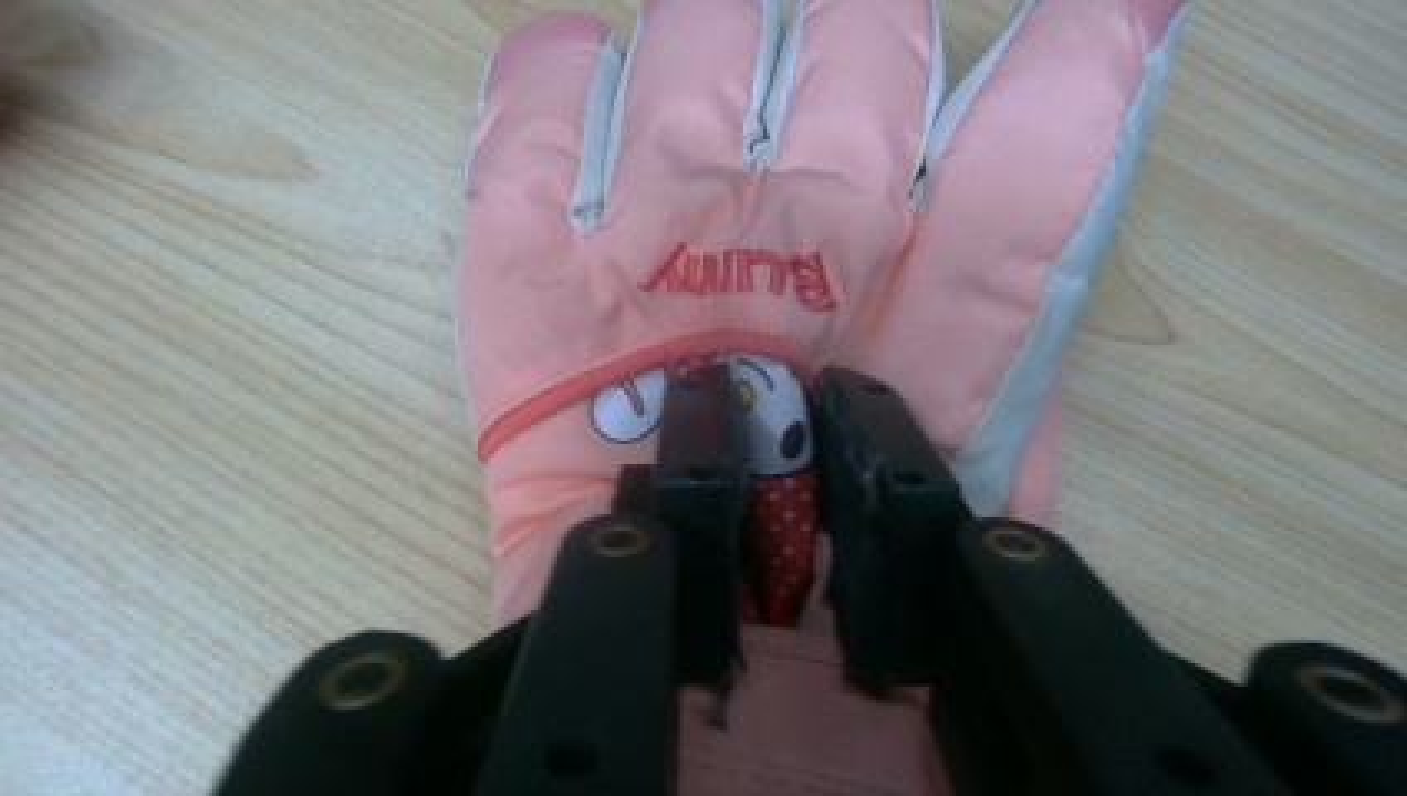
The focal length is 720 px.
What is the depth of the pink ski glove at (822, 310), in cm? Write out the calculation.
Actual size: about 8.8 cm
Edge pixels: (459, 310), (1080, 310)
Apparent size = 1080 - 459 = 621 px
Depth = focal length * actual size / apparent size = 720 * 8.8 / 621 = 10.2 cm
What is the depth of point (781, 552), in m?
0.092
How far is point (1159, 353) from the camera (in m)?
0.145
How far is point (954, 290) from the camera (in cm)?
10.3
